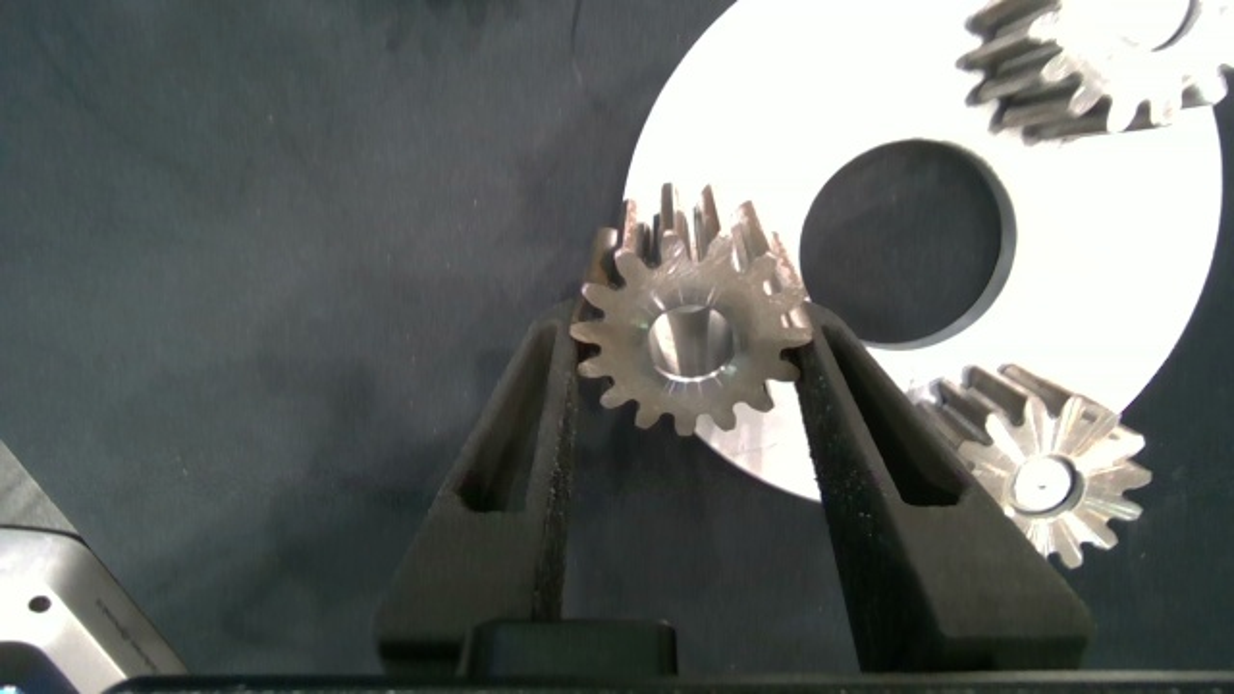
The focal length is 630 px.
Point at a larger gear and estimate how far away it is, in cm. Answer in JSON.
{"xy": [697, 292], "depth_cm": 10.3}
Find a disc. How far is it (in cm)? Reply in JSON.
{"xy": [820, 80], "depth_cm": 13.9}
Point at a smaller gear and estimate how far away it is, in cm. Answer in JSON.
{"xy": [1044, 444], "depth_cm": 12.9}
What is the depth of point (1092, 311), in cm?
14.8
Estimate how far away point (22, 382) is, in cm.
18.6
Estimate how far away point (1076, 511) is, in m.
0.131
